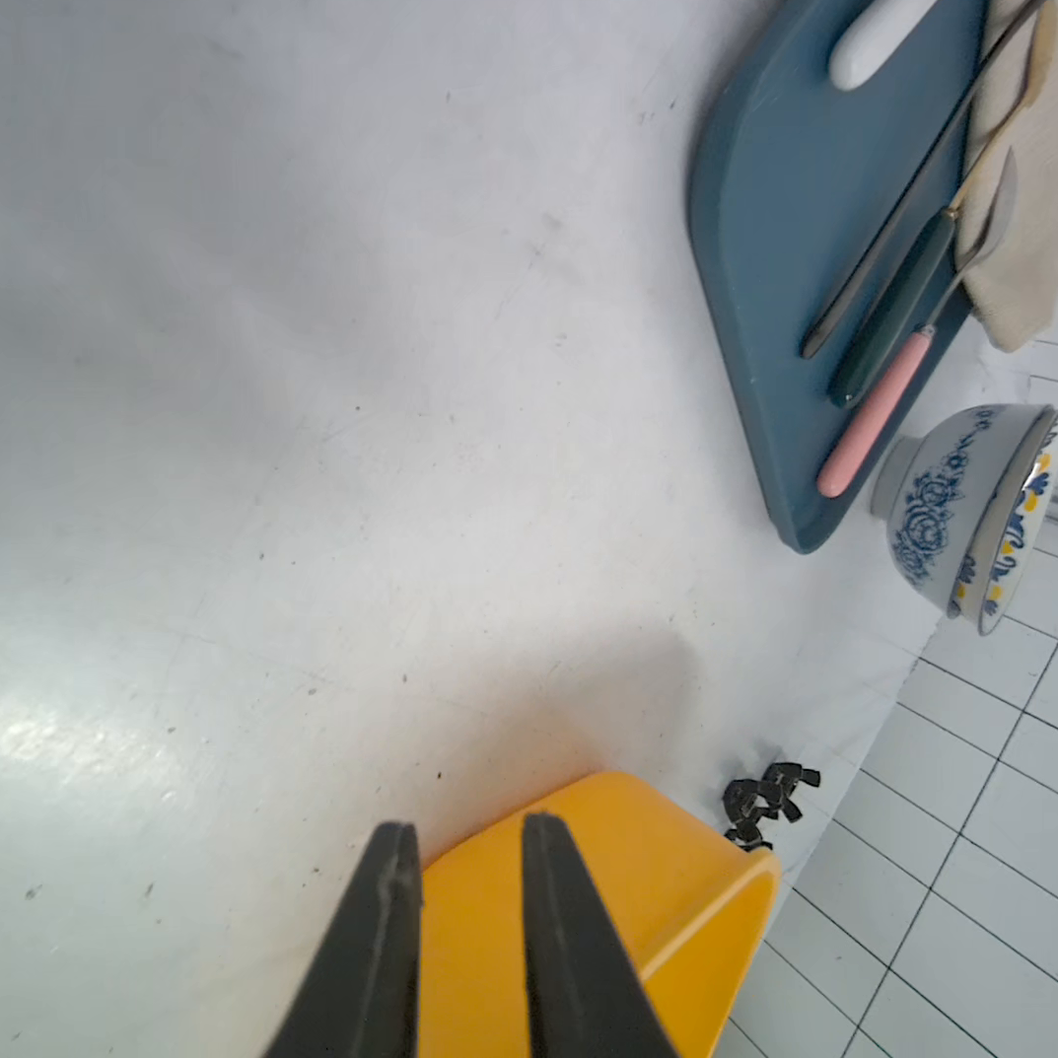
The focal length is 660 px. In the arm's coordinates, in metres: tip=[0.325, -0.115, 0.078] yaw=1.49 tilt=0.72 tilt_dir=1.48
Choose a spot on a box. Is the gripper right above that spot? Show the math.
Box: at (654, 889)
Where the gripper would land: (242, 616)
Error right in the picture ≈ 0.091 m
Error up in the picture ≈ -0.114 m
Picture right, in the arm's axes = (cos(yaw), sin(yaw)) = (cos(1.49), sin(1.49)) = (0.081, 0.997)
Picture up, in the arm's axes = (-sin(yaw), cos(yaw)) = (-0.997, 0.081)
Move = error right · picture right + error up · picture up = 0.091 · (0.081, 0.997) + (-0.114) · (-0.997, 0.081) = (0.121, 0.081) m
New position = tip + move = (0.325, -0.115) + (0.121, 0.081) = (0.446, -0.034) m
Distance to move = √(0.121² + 0.081²) = 0.146 m
Lined up (within 0.02 m)? 0.146 ≥ 0.02, so no
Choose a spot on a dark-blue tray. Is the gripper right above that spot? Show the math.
Dark-blue tray: at (795, 212)
Where the gripper would land: (242, 616)
Error right in the picture ≈ 0.196 m
Error up in the picture ≈ 0.058 m
Picture right, in the arm's axes = (cos(yaw), sin(yaw)) = (cos(1.49), sin(1.49)) = (0.081, 0.997)
Picture up, in the arm's axes = (-sin(yaw), cos(yaw)) = (-0.997, 0.081)
Move = error right · picture right + error up · picture up = 0.196 · (0.081, 0.997) + 0.058 · (-0.997, 0.081) = (-0.042, 0.200) m
New position = tip + move = (0.325, -0.115) + (-0.042, 0.200) = (0.283, 0.085) m
Distance to move = √((-0.042)² + 0.200²) = 0.204 m
Lined up (within 0.02 m)? 0.204 ≥ 0.02, so no
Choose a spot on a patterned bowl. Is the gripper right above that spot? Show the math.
Patterned bowl: at (964, 511)
Where the gripper would land: (242, 616)
Error right in the picture ≈ 0.334 m
Error up in the picture ≈ -0.079 m (measured in the arm's xy plane; from this camera angle, the point appears above the landing spot)
Picture right, in the arm's axes = (cos(yaw), sin(yaw)) = (cos(1.49), sin(1.49)) = (0.081, 0.997)
Picture up, in the arm's axes = (-sin(yaw), cos(yaw)) = (-0.997, 0.081)
Move = error right · picture right + error up · picture up = 0.334 · (0.081, 0.997) + (-0.079) · (-0.997, 0.081) = (0.106, 0.327) m
New position = tip + move = (0.325, -0.115) + (0.106, 0.327) = (0.431, 0.212) m
Distance to move = √(0.106² + 0.327²) = 0.344 m
Lined up (within 0.02 m)? 0.344 ≥ 0.02, so no
